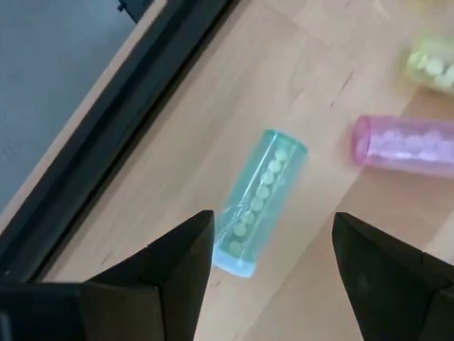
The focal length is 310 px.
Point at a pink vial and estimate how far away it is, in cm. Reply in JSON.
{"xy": [433, 150], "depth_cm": 13.2}
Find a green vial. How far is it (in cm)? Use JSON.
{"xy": [258, 201], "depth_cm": 14.4}
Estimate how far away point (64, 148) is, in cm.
13.7
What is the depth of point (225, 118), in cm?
15.2
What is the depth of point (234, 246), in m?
0.14
